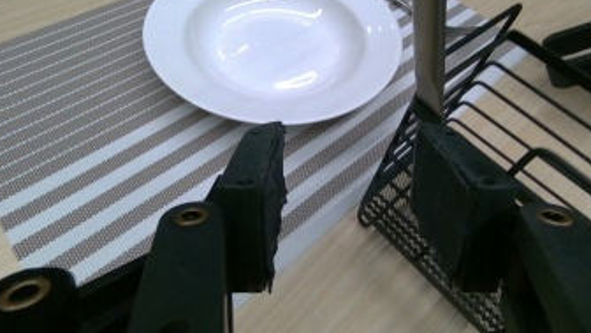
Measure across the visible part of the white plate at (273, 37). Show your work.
Physical size ≈ 20.5 cm
Opposite edges: (145, 40), (400, 40)
Size in the image = 400 - 145 = 255 px
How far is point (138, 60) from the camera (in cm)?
32.4
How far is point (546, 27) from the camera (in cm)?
41.9
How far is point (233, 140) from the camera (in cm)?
28.7
